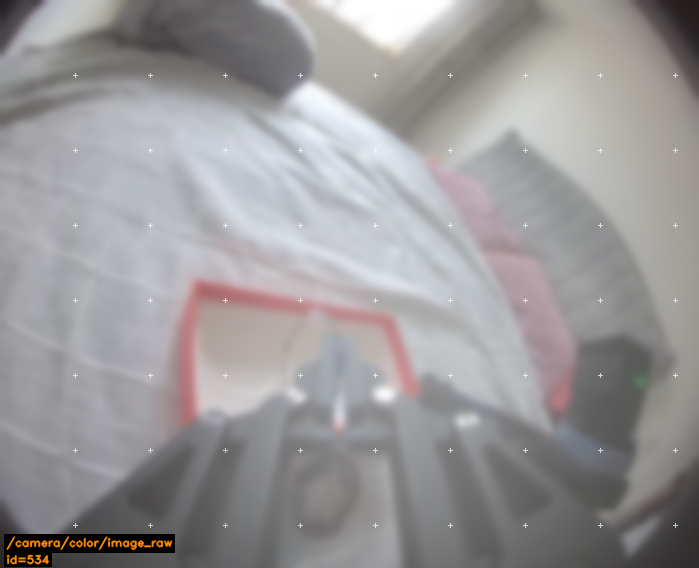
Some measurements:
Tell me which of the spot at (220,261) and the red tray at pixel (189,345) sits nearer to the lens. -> the red tray at pixel (189,345)
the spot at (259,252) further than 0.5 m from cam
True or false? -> false
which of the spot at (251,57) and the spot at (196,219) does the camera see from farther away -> the spot at (251,57)
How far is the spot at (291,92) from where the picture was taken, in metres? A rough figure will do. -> 0.62 m
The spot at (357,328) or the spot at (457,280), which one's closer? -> the spot at (357,328)
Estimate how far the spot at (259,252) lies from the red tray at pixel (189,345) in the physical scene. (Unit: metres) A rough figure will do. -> 0.15 m
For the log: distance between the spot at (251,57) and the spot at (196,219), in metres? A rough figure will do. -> 0.52 m
